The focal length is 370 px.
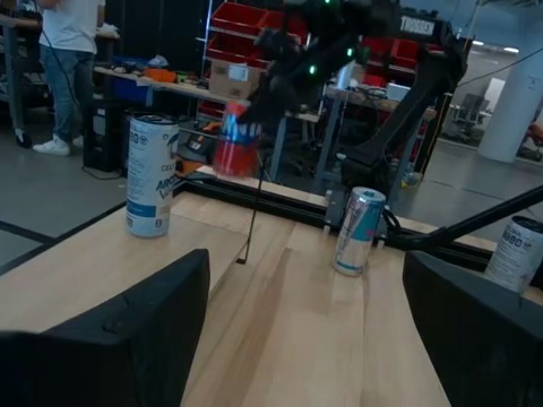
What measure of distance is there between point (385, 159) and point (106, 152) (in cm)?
275.8

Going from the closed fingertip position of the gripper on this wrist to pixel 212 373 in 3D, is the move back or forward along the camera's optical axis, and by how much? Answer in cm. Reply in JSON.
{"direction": "forward", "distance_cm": 25.3}

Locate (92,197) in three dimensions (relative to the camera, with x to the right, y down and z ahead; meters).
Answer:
(-1.234, -0.042, 2.557)

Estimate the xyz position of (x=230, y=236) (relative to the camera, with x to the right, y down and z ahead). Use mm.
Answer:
(-60, 49, 537)

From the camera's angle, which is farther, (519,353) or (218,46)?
(218,46)

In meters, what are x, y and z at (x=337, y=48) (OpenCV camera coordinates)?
(0.094, -0.219, 0.514)

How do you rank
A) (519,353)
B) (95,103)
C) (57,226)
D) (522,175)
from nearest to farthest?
(519,353) < (57,226) < (95,103) < (522,175)

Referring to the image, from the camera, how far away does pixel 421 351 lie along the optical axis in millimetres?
448

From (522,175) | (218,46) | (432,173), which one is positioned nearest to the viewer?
(218,46)

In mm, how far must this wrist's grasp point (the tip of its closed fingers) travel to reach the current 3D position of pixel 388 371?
365

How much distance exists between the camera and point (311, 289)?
1.741 ft

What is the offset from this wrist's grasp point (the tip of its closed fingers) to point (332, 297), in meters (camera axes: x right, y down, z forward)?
(0.073, 0.115, 0.410)

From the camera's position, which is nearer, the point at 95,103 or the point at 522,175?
the point at 95,103

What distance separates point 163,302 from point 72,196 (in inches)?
109.71

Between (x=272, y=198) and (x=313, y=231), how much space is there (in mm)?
132

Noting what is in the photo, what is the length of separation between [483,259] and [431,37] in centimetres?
42.7

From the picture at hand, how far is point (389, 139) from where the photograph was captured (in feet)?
2.206

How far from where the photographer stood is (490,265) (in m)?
0.535

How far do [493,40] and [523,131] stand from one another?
1.217 meters

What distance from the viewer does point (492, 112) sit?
4610 mm

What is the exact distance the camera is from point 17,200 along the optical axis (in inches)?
91.19

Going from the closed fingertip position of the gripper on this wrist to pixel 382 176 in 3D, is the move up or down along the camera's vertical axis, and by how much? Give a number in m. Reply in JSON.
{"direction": "up", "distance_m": 0.069}

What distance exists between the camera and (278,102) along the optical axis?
1.702 ft

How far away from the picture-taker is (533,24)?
438.2 cm

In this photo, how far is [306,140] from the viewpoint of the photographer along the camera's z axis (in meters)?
3.430

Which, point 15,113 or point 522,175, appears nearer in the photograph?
point 15,113

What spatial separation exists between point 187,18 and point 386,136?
3.501 metres
